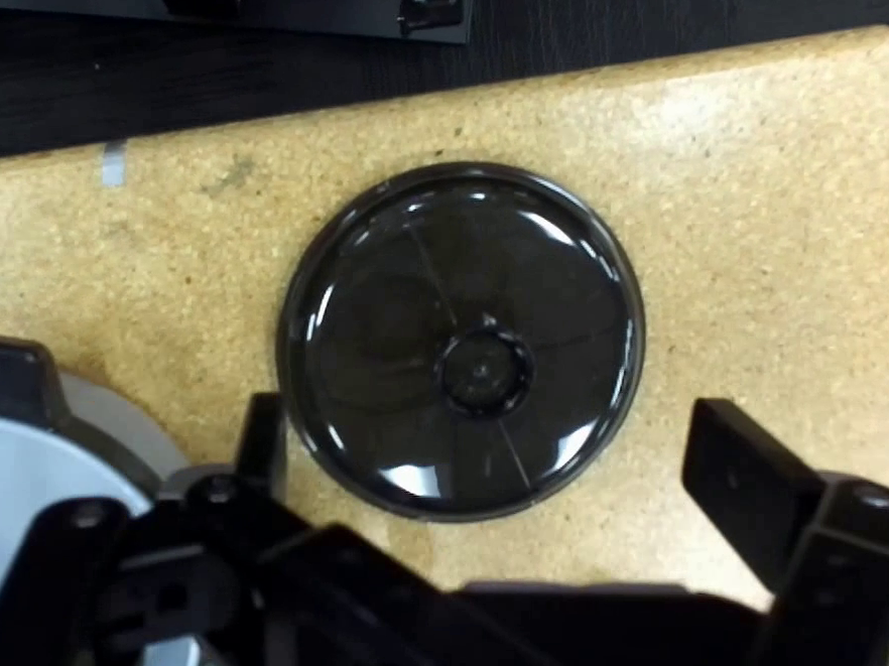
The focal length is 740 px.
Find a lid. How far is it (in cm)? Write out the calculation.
Location: (461, 342)
Edges: (278, 342), (642, 342)
Apparent span = 642 − 278 = 364 px
Actual span ≈ 12.2 cm
Depth = focal length × actual span / apparent span = 740 × 12.2 / 364 = 24.8 cm
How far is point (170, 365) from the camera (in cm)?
25.0
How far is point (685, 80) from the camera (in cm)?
24.0
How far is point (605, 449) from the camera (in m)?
0.269
